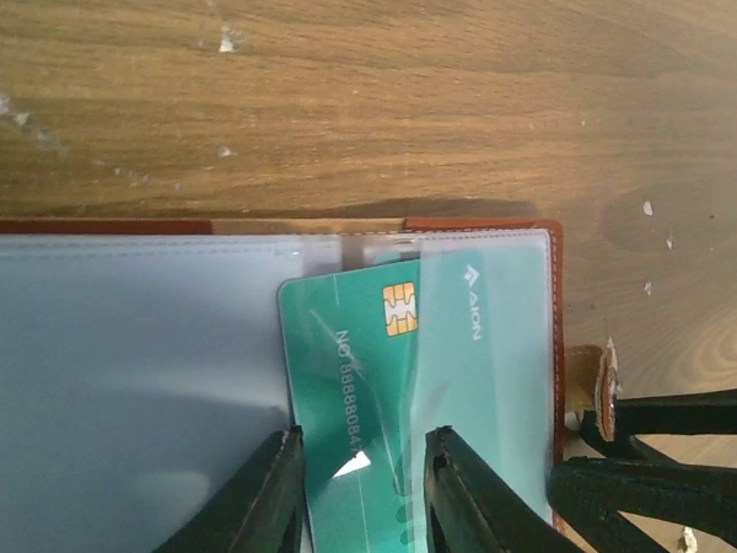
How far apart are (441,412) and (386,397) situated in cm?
1.8

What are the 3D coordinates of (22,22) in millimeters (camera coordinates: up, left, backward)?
(41, 56, -77)

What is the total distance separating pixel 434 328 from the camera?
11.2 cm

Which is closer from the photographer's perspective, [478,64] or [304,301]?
[304,301]

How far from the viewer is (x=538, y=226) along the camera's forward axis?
13.7 centimetres

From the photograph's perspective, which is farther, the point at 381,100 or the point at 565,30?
the point at 565,30

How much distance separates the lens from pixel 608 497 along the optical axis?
0.12 metres

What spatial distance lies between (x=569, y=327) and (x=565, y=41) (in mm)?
96

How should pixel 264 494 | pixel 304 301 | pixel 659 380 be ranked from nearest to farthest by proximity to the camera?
pixel 264 494 → pixel 304 301 → pixel 659 380

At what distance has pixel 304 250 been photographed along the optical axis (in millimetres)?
96

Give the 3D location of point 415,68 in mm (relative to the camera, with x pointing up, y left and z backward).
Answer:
(53, -12, -125)

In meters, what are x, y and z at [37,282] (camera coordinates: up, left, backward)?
(-0.001, 0.050, -0.071)

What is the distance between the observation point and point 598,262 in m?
0.17

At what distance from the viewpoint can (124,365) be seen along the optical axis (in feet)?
0.26

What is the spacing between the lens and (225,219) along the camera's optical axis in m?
0.10

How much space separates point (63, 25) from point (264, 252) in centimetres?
5.1

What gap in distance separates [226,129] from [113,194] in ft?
0.08

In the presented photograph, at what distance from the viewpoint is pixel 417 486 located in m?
0.11

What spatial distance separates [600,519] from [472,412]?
1.88 inches

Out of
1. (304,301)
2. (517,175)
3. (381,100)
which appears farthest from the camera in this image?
(517,175)

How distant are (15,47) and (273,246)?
0.05 meters

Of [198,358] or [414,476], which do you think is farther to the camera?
[414,476]

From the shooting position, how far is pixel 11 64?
0.250 ft
